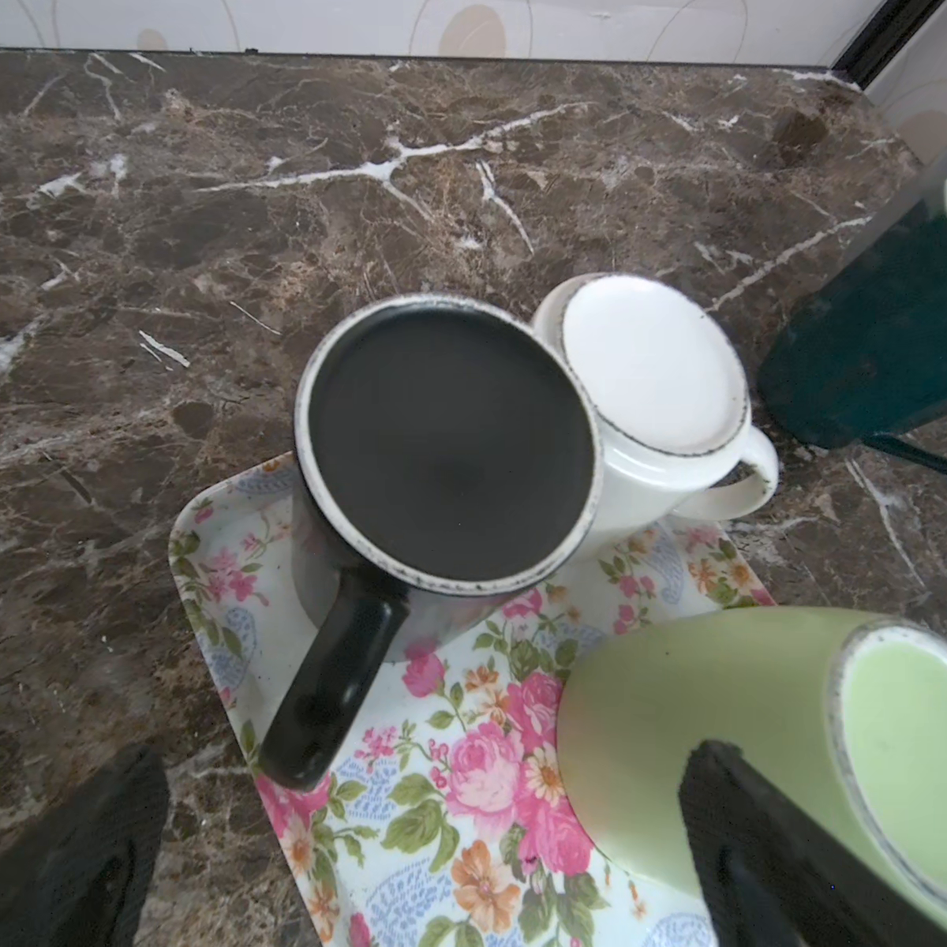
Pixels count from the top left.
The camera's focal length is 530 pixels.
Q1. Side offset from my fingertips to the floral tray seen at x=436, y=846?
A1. right 0.005 metres

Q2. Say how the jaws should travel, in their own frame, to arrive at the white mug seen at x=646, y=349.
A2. right 0.075 metres, up 0.042 metres, forward 0.113 metres

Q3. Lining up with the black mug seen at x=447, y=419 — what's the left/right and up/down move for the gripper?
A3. right 0.006 metres, up 0.039 metres

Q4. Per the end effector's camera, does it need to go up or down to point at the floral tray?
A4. down

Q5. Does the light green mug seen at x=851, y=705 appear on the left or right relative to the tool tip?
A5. right

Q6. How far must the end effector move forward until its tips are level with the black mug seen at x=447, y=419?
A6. around 0.062 metres

